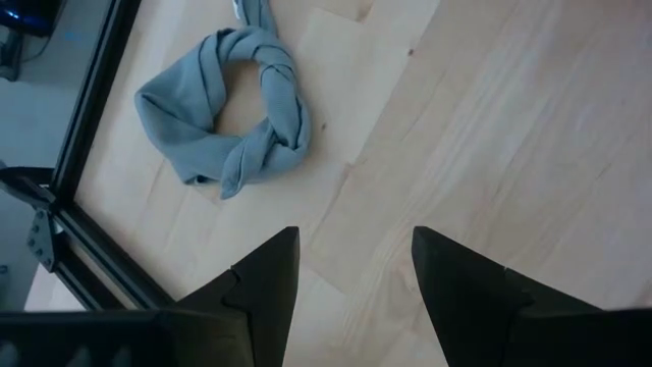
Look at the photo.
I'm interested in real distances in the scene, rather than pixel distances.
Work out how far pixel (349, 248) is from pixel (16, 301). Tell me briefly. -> Roughly 276.9 cm in a straight line.
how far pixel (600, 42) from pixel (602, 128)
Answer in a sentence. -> My estimate is 5.1 cm.
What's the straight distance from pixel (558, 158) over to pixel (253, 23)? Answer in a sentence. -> I'd say 24.7 cm.
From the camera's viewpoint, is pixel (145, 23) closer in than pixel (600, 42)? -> no
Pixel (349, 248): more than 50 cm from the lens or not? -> no
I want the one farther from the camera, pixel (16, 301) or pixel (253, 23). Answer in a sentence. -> Pixel (16, 301) is the more distant one.
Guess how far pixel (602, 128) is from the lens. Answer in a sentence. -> I'd estimate 19.2 cm.
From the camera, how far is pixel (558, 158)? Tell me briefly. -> Roughly 20.1 cm.
